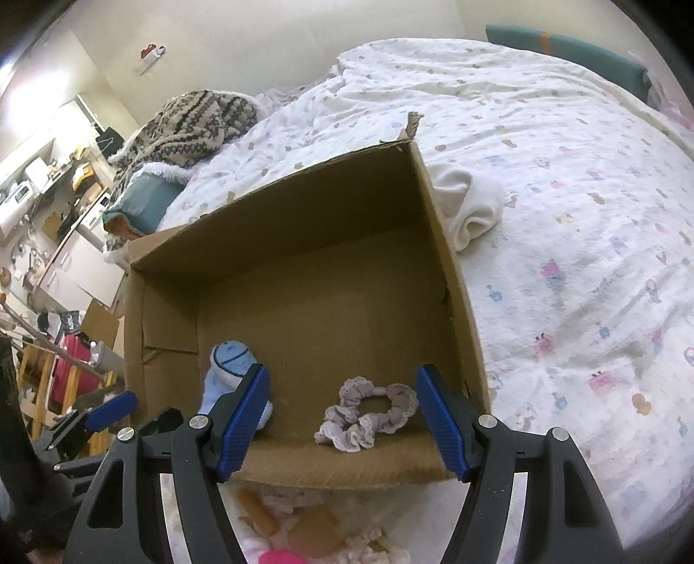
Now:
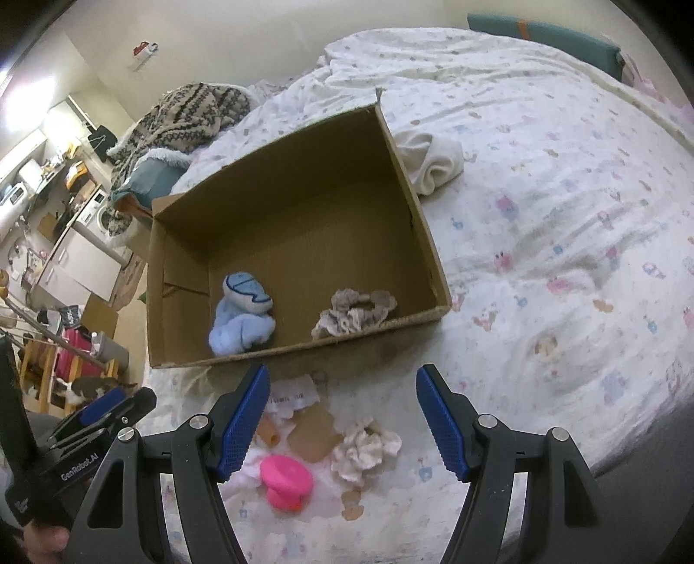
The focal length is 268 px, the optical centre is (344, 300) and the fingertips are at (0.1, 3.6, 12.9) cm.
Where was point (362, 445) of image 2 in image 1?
[368, 561]
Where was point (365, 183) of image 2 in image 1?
[387, 235]
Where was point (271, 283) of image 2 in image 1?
[268, 356]
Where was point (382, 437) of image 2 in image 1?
[390, 554]
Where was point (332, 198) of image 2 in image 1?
[346, 252]
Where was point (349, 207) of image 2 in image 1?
[367, 266]
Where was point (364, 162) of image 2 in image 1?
[388, 212]
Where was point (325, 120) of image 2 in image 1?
[349, 155]
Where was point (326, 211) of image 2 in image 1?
[338, 269]
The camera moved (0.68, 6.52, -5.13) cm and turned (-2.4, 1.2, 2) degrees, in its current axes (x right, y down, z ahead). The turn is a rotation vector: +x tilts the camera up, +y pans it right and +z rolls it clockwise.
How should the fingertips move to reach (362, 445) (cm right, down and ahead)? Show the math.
Same point in image 1: (368, 561)
Lens distortion: too large to triangulate
Depth ≈ 17.4 cm
Right of the camera ≈ 1.3 cm
Down from the camera ≈ 10.5 cm
From the fingertips = (right, down, depth) - fingertips = (1.3, 10.5, 17.4) - (0.1, 3.6, 12.9) = (1.2, 6.9, 4.5) cm
Between the fingers? no
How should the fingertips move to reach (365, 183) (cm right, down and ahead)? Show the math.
Same point in image 1: (387, 235)
Lens distortion: too large to triangulate
Depth ≈ 28.3 cm
Right of the camera ≈ 2.3 cm
Down from the camera ≈ -13.3 cm
From the fingertips = (right, down, depth) - fingertips = (2.3, -13.3, 28.3) - (0.1, 3.6, 12.9) = (2.2, -16.9, 15.4) cm
Between the fingers? no
